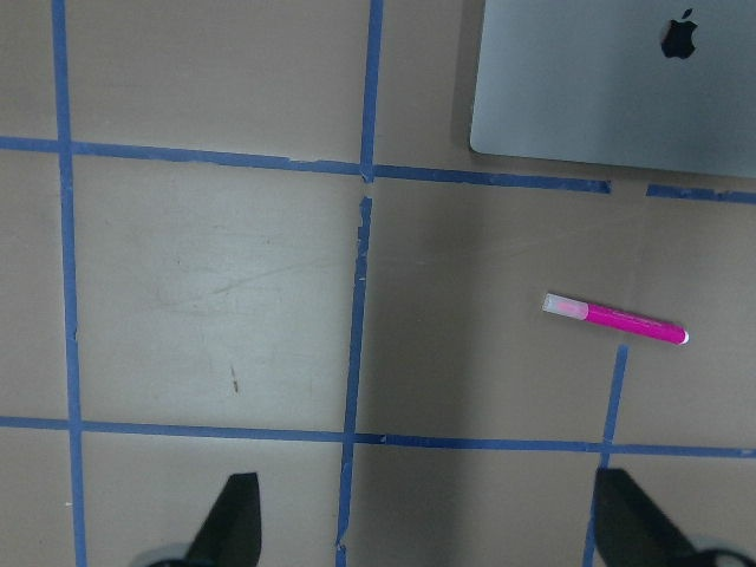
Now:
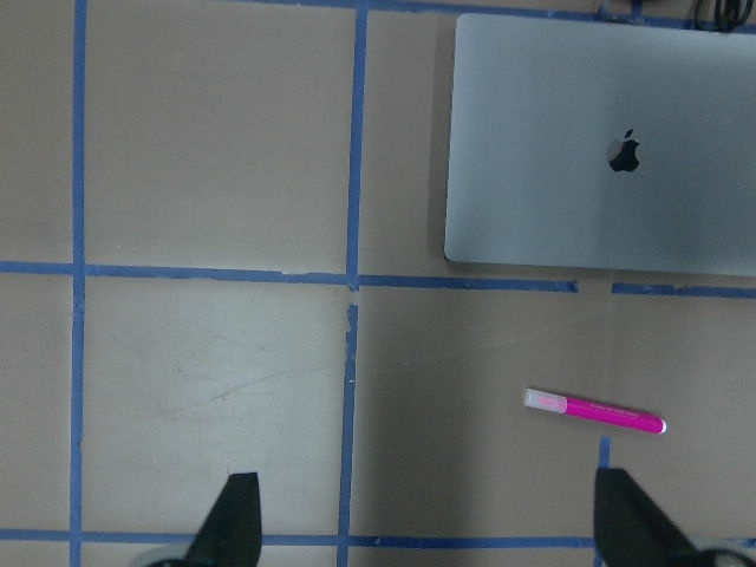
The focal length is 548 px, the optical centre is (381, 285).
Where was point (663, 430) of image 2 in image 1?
[684, 341]
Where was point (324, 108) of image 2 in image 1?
out of view
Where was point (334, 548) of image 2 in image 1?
[340, 445]
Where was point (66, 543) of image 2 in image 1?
[66, 432]
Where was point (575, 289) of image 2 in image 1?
[608, 190]
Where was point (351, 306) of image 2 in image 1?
[364, 199]
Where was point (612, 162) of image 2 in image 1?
[665, 46]
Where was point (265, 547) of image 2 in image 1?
[269, 442]
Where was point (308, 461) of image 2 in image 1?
[315, 359]
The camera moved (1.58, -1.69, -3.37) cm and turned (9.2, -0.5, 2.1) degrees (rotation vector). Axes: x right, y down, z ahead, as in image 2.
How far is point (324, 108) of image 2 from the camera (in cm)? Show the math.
In image 1: out of view, so can't triangulate
Depth ≈ 48.5 cm
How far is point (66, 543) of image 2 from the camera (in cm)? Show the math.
In image 1: (66, 432)
Lens distortion: small
With the camera's turn undone = (66, 432) rotated by (-9.2, 0.5, -2.1) degrees = (61, 543)
Disparity in x = 61 − 66 = -5 px, too small to triangulate
Depth ≈ 49.8 cm
